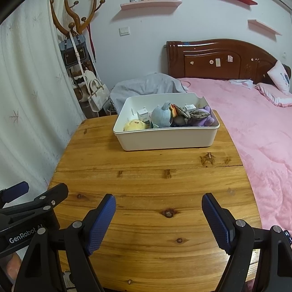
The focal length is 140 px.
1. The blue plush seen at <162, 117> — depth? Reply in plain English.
About 396 millimetres.
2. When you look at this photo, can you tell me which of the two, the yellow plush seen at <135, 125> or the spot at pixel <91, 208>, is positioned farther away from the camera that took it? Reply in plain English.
Probably the yellow plush seen at <135, 125>.
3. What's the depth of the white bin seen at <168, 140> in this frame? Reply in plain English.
402 millimetres from the camera.
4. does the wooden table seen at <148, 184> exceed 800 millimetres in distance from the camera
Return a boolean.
False
